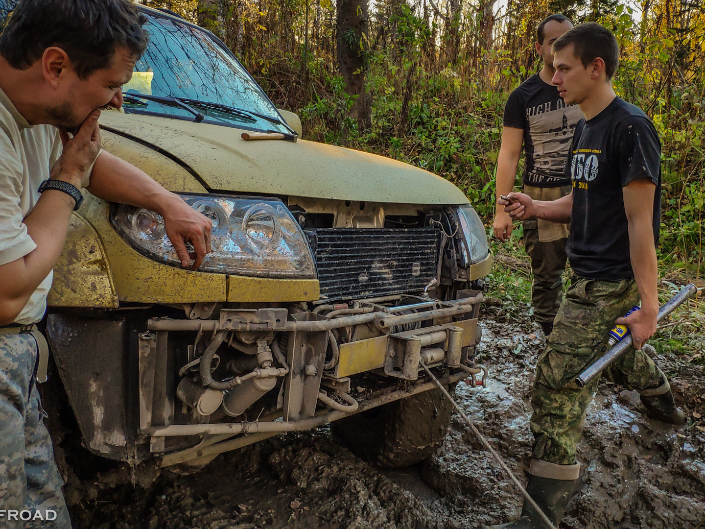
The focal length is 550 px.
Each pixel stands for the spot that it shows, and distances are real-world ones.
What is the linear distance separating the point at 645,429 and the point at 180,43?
3359 millimetres

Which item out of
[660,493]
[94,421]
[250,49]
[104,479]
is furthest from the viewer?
[250,49]

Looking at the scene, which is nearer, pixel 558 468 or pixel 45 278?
pixel 45 278

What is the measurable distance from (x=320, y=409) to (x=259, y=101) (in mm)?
1870

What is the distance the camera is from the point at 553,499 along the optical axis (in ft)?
7.39

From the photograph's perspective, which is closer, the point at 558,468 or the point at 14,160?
the point at 14,160

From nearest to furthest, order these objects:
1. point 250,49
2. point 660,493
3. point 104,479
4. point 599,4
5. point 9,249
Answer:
point 9,249, point 104,479, point 660,493, point 599,4, point 250,49

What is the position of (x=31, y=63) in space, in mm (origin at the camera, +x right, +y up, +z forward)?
(-724, 453, 1274)

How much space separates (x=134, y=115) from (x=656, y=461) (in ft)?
10.1

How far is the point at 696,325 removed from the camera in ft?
13.4

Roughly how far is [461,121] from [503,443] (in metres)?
6.18

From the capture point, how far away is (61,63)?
4.20 ft

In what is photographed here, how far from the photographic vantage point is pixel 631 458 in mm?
2890

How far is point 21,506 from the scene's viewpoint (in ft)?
4.50

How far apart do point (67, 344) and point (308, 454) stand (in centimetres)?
147

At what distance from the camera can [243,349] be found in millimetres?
1846

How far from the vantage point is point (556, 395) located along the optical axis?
7.53 feet

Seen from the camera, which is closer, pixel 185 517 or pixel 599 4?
pixel 185 517

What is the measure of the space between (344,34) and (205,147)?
20.2 feet

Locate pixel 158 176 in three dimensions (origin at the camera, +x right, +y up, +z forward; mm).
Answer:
(-632, 289, 1827)

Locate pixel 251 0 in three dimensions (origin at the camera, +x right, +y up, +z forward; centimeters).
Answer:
(-201, 528, 1114)

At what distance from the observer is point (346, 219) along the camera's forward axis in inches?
93.1

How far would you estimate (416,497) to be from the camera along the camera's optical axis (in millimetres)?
2776
